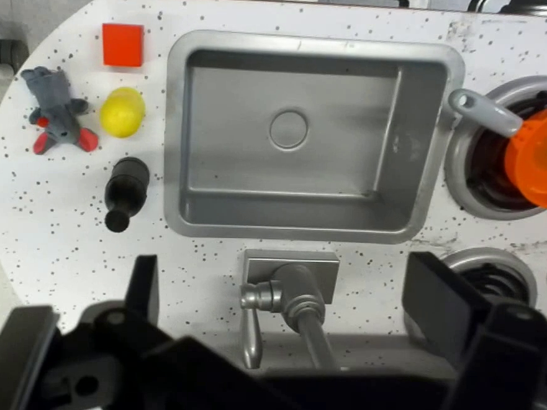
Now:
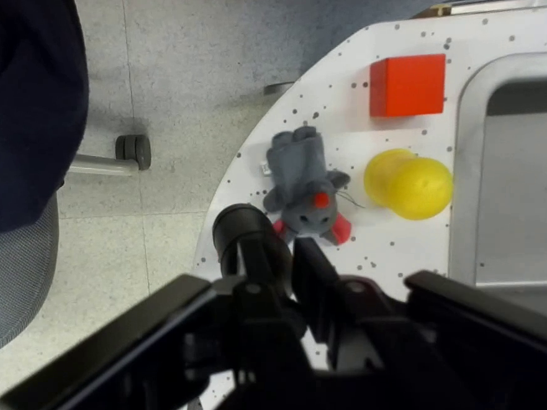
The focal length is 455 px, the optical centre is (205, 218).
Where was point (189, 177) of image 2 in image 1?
hidden
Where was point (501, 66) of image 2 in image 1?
[194, 37]
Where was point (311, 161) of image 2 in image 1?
[54, 91]
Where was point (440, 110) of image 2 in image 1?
[140, 64]
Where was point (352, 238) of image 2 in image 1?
[99, 147]
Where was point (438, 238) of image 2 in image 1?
[157, 152]
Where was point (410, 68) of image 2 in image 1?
[117, 33]
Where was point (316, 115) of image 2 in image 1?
[71, 55]
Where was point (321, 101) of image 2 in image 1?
[74, 46]
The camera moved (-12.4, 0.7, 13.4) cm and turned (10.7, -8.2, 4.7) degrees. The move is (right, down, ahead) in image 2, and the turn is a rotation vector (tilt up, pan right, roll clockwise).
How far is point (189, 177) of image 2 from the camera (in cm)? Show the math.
Match in image 1: hidden, so can't triangulate
Estimated depth ≈ 82.3 cm
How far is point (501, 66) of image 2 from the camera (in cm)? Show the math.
Match in image 1: (194, 37)
Lens distortion: small
Corrected for the turn = (194, 37) rotated by (-10.7, 8.2, -4.7) degrees = (248, 128)
Shift in x = 248 − 501 = -253 px
Pixels from centre = 248 − 205 = 43 px
Depth = (focal length × move right − pixels from centre × move ahead) ÷ shift = (455 × (-12.4) − 43 × 13.4) ÷ (-253) = (-5642 − 576.2) ÷ (-253) = -6218.2 ÷ (-253) = 24.6 cm
